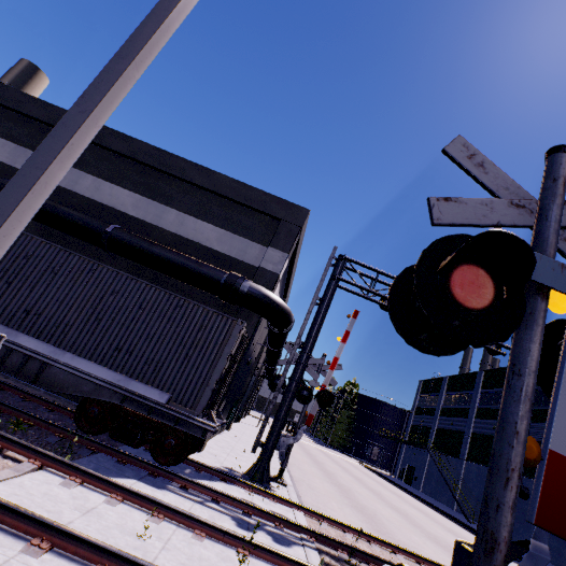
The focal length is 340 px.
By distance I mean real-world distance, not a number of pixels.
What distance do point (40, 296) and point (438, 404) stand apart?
47237 millimetres

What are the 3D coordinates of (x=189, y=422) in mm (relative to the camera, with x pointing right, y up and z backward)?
(-2203, -3358, -8275)

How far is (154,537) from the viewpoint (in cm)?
515

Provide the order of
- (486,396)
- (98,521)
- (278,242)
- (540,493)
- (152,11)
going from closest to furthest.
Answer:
(540,493) < (152,11) < (98,521) < (278,242) < (486,396)

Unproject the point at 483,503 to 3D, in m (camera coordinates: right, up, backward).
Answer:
(1.22, -1.34, -1.96)

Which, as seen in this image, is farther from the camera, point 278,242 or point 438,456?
point 438,456

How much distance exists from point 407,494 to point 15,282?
36879 mm

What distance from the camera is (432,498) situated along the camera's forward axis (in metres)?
36.4

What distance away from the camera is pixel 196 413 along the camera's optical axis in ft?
27.9

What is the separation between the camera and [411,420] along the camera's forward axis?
50.6 meters

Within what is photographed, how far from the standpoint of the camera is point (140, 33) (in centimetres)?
337

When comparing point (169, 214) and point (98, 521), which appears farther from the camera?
point (169, 214)

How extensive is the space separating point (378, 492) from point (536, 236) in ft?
91.4

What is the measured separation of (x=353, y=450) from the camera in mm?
64187

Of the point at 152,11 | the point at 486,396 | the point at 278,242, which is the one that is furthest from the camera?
the point at 486,396

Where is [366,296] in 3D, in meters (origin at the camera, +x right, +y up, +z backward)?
(3.47, -0.59, -13.99)

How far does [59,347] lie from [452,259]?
967 cm

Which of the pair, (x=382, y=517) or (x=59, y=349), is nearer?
(x=59, y=349)

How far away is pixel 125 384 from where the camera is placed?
856 cm

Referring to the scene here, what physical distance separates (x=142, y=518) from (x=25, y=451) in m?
2.45

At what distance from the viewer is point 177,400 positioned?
28.3ft

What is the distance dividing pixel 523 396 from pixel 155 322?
8686 mm

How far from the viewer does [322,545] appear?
7.74 m
